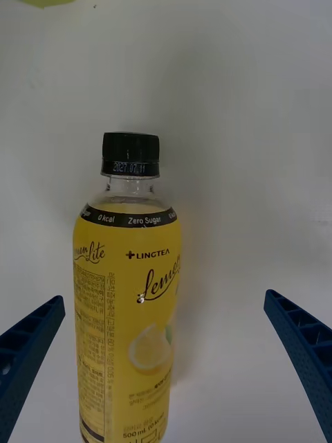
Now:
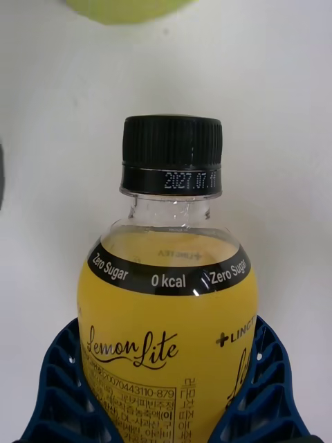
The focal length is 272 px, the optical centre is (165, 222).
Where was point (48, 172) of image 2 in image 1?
[15, 155]
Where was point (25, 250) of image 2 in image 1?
[12, 229]
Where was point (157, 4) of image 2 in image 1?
out of view
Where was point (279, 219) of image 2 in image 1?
[216, 169]
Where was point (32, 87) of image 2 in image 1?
out of view
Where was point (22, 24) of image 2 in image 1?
out of view
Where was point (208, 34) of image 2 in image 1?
out of view
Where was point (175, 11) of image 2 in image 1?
out of view
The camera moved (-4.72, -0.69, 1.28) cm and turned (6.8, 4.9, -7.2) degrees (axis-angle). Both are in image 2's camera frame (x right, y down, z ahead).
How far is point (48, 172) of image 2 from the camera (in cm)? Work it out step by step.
Match in image 1: (15, 155)
Lens distortion: small
Without the rotation = (15, 155) rotated by (-6.8, -4.9, 7.2) degrees = (-4, 166)
Disparity in x = -4 - 48 = -52 px
Pixels from centre = -4 - 165 = -169 px
Depth = (focal length · move right - pixels from centre · move ahead) / disparity = (272 · (-4.72) - (-169) · 1.28) / (-52) = (-1283.84 - (-216.32)) / (-52) = -1067.52 / (-52) = 20.5 cm
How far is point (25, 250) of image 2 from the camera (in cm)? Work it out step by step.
Match in image 1: (12, 229)
Lens distortion: small
Without the rotation = (12, 229) rotated by (-6.8, -4.9, 7.2) degrees = (-23, 241)
Disparity in x = -23 - 25 = -48 px
Pixels from centre = -23 - 165 = -188 px
Depth = (focal length · move right - pixels from centre · move ahead) / disparity = (272 · (-4.72) - (-188) · 1.28) / (-48) = (-1283.84 - (-240.64)) / (-48) = -1043.2 / (-48) = 21.7 cm
